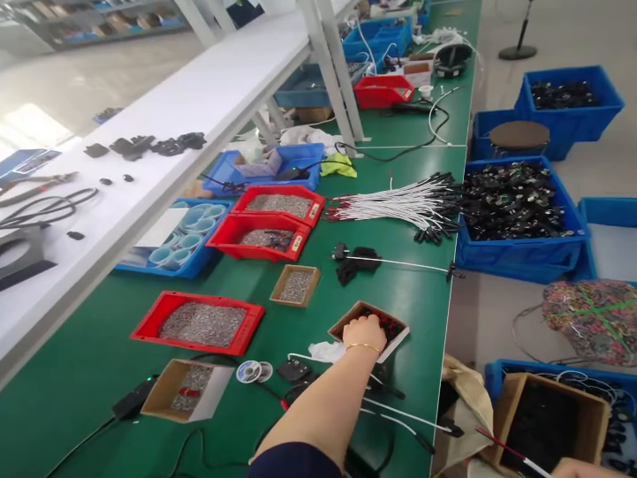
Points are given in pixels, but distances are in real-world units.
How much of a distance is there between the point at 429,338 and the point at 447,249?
320 millimetres

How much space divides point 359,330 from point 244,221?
0.589 meters

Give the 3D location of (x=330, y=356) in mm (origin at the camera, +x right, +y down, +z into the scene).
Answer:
(27, 357, 630)

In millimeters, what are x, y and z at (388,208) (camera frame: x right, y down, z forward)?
(222, -128, 881)

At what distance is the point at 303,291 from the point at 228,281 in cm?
25.0

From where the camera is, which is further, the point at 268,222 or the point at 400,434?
the point at 268,222

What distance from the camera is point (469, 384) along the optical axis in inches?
26.19

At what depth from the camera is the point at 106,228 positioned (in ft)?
1.430

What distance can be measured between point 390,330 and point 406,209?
0.482m

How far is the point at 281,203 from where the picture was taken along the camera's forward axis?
3.186 ft

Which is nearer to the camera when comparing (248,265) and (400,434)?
(400,434)

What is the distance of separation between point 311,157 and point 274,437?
3.678 ft

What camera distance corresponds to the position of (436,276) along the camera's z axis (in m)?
0.691

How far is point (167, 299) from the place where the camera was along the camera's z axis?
31.43 inches

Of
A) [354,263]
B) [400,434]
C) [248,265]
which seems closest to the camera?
[400,434]

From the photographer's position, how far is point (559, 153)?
1617mm

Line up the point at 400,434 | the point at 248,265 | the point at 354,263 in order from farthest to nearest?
the point at 248,265 → the point at 354,263 → the point at 400,434

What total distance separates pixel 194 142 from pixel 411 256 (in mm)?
585

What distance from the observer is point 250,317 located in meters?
0.741

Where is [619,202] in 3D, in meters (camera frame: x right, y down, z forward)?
(1.414, -0.238, 1.142)

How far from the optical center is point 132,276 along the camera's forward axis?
1011mm

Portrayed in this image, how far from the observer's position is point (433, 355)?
0.590 m
